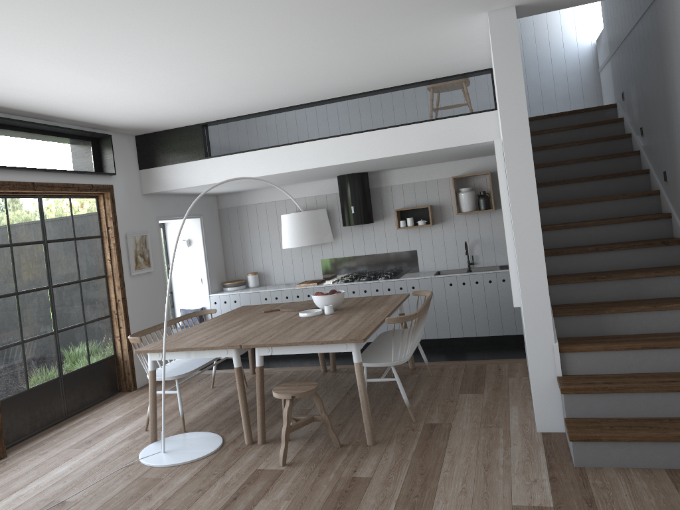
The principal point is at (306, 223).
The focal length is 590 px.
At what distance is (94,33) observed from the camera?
346cm

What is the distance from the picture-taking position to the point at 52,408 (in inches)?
214

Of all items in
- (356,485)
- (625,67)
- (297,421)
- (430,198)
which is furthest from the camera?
(430,198)

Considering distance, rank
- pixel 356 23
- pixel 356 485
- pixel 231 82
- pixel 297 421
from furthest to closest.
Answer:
pixel 231 82 > pixel 297 421 > pixel 356 23 > pixel 356 485

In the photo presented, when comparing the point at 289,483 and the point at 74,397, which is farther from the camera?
the point at 74,397

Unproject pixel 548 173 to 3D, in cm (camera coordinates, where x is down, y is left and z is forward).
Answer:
(-48, -233, 566)

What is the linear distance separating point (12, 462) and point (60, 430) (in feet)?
2.23

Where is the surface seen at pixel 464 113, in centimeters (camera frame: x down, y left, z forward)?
(-109, -156, 579)

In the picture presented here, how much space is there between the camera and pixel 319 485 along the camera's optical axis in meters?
3.54

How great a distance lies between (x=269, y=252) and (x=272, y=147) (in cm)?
245

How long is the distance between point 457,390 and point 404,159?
2.58 m

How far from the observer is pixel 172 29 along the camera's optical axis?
3.55 meters

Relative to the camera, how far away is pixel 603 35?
21.5 ft

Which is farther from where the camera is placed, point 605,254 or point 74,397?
point 74,397

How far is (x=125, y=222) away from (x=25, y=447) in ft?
8.25

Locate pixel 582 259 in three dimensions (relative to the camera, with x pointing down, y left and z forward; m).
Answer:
(0.28, -2.16, 4.59)

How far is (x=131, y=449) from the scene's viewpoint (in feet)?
14.9

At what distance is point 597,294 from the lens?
4.31 m

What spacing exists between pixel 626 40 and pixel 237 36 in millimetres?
3865

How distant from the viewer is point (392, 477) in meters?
3.54

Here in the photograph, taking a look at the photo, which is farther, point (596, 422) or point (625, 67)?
point (625, 67)

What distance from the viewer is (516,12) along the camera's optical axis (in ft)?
13.2

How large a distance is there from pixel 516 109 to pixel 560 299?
1.50 m
